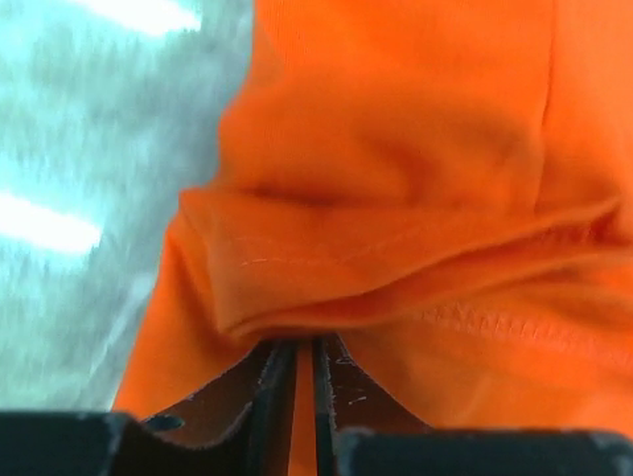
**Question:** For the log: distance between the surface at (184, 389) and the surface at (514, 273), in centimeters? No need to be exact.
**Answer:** 10 centimeters

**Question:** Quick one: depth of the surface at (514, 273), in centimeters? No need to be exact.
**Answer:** 15 centimeters

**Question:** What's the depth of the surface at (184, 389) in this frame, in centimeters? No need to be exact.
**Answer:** 14 centimeters

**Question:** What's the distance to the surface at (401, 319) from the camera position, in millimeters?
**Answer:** 153 millimeters

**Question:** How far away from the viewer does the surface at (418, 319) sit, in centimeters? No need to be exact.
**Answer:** 16 centimeters

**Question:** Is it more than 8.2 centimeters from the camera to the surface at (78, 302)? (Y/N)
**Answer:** Y

